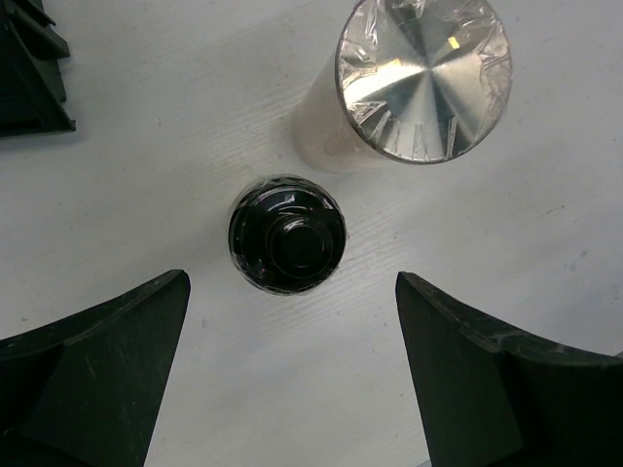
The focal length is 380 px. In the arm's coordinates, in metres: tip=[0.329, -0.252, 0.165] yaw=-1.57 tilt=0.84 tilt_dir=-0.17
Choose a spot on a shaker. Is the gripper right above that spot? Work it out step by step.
Shaker: at (287, 233)
Where the gripper would land: (290, 280)
Offset right in the picture: about -0.001 m
Offset up in the picture: about 0.018 m
Picture right, in the arm's axes = (cos(yaw), sin(yaw)) = (cos(-1.57), sin(-1.57)) = (0.001, -1.000)
Picture up, in the arm's axes = (-sin(yaw), cos(yaw)) = (1.000, 0.001)
Move = offset right * picture right + offset up * picture up = -0.001 * (0.001, -1.000) + 0.018 * (1.000, 0.001) = (0.018, 0.001) m
New position = tip + move = (0.329, -0.252) + (0.018, 0.001) = (0.347, -0.251) m
Length of the move = sqrt(0.018^2 + 0.001^2) = 0.018 m
Lined up (within 0.02 m)? 0.018 < 0.02, so yes
